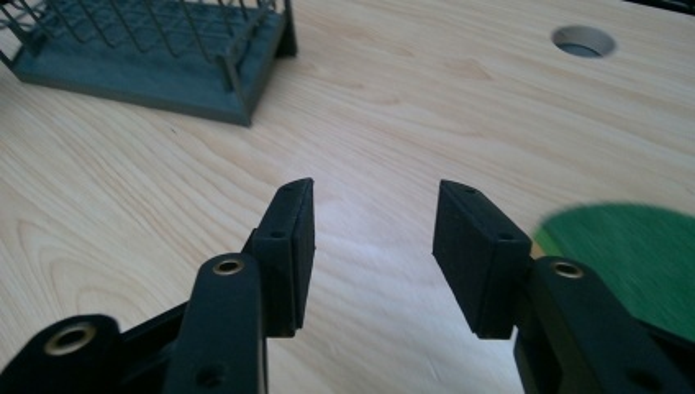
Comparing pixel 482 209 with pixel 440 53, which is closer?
pixel 482 209

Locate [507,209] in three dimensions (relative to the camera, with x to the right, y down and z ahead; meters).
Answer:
(0.094, 0.007, 0.208)

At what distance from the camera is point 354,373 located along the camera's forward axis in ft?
0.528

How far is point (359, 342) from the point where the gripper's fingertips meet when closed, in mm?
84

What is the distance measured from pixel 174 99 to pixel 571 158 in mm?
276

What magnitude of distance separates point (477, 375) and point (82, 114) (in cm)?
32.6

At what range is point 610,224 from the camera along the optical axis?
166 millimetres

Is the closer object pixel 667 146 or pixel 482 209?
pixel 482 209

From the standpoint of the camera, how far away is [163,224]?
21.3 cm

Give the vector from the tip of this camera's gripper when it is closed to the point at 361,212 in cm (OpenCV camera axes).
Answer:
(0.0, 0.3, 9.9)

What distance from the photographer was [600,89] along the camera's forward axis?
265 mm

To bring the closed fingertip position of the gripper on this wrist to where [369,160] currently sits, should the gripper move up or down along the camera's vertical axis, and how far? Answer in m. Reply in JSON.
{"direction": "up", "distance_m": 0.031}

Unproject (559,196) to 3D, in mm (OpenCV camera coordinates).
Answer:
(127, 0, 212)

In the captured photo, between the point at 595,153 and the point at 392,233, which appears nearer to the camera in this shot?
the point at 392,233

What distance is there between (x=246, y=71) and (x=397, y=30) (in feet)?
0.494

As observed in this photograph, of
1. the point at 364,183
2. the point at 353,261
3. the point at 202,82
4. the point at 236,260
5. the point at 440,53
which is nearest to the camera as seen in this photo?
the point at 236,260

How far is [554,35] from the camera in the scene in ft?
1.022

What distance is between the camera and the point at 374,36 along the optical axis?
1.049 ft

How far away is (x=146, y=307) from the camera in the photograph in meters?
0.183

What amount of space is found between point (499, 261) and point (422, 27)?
305 mm

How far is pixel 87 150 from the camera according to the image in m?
0.255

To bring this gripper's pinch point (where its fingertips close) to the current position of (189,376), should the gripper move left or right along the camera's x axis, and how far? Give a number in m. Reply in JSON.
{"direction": "left", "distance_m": 0.030}

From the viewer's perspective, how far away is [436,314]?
0.174 m

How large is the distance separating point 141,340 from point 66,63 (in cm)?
32.5

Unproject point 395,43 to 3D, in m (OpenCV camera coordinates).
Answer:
(0.043, -0.134, 0.312)

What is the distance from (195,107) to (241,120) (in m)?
0.036

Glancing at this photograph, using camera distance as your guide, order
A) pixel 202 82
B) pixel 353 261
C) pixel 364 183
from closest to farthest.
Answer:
pixel 353 261
pixel 364 183
pixel 202 82
